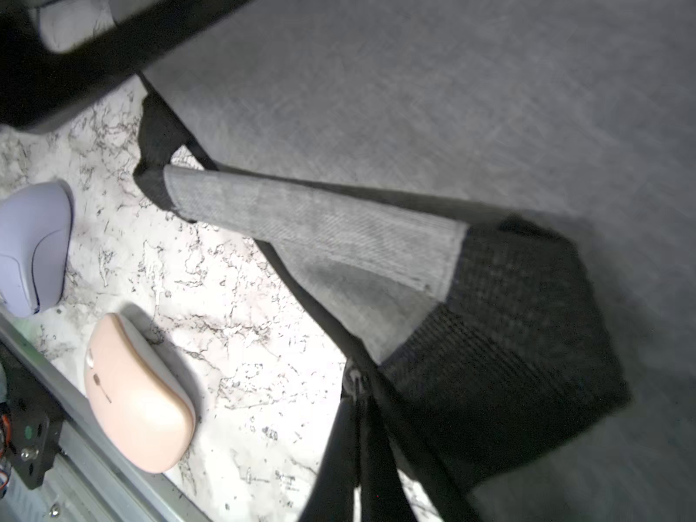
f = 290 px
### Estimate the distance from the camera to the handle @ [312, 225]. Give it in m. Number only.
0.092

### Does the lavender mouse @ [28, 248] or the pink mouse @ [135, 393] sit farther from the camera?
lavender mouse

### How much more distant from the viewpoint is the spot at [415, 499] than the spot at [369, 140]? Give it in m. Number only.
0.050

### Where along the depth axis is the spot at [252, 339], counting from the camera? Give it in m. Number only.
0.181

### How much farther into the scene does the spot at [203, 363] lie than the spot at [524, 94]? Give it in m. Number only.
0.123

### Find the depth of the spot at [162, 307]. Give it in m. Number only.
0.215

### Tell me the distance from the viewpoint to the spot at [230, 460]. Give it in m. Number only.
0.185

